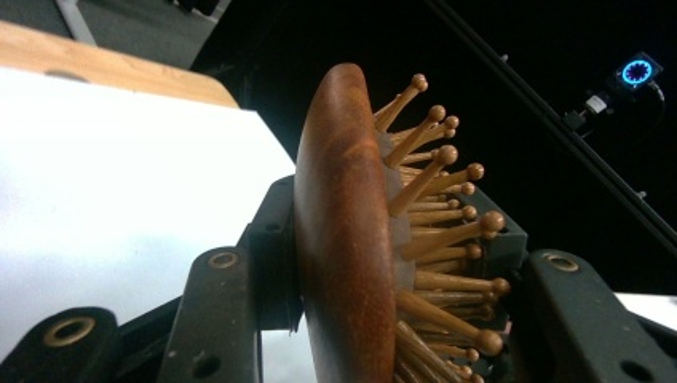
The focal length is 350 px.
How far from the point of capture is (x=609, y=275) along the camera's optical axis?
89.8 cm

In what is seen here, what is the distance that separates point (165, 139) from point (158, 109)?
0.164 feet

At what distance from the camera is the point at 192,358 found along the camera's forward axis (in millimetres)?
49

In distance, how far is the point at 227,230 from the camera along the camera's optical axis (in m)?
0.342

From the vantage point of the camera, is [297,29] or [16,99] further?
[297,29]

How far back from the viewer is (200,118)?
1.419 ft

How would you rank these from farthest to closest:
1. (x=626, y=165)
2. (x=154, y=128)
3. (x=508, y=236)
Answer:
(x=626, y=165) > (x=154, y=128) > (x=508, y=236)

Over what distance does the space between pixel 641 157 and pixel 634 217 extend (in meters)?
0.154

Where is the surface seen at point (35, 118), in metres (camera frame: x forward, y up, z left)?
(0.274, 0.058, 0.240)

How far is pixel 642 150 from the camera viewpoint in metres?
0.858

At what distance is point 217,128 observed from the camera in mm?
447

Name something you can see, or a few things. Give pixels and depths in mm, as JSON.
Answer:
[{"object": "wooden hairbrush", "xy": [344, 240], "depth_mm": 61}]

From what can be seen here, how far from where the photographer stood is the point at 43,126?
0.899 ft

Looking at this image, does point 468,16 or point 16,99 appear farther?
point 468,16

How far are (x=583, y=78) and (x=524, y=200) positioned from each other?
13.74 inches

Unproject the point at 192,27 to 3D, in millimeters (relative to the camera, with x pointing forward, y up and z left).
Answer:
(2055, 978, 864)

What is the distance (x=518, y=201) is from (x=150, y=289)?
98.5cm

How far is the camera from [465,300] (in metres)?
0.078
